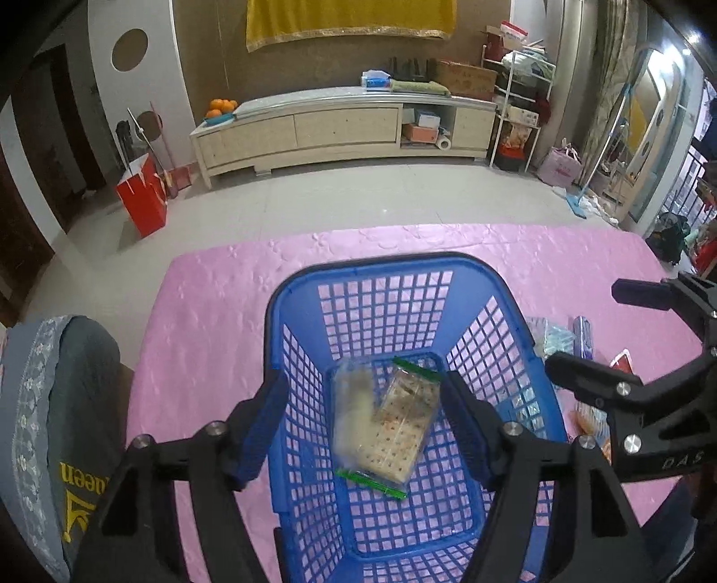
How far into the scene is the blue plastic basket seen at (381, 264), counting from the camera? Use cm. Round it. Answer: about 20 cm
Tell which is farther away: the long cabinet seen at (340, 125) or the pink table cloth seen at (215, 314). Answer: the long cabinet
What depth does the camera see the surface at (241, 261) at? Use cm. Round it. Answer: about 38 cm
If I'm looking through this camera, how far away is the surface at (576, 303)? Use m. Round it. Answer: about 0.33 m
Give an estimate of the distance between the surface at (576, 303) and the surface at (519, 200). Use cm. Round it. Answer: about 118 cm
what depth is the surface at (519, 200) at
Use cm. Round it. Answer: about 124 cm
